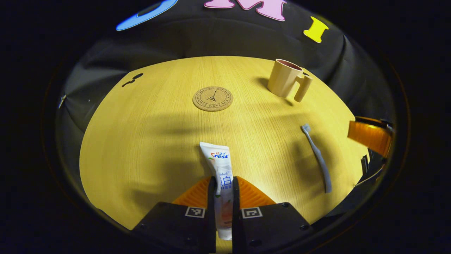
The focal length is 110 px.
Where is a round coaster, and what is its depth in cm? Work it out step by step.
Pixel: (213, 98)
Edge pixels: (192, 98), (232, 98)
Span in the image = 232 - 192 = 40 px
True span ~ 9.1 cm
Distance from the camera = focal length * true span / span in the image = 110 * 9.1 / 40 = 25.0 cm
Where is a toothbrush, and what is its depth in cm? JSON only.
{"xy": [306, 127], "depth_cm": 21.5}
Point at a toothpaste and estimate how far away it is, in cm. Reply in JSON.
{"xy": [216, 152], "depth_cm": 14.0}
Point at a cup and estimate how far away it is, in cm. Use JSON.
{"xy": [287, 73], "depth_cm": 20.9}
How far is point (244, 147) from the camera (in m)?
0.184
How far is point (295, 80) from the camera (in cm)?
21.6
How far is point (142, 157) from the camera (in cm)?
15.2
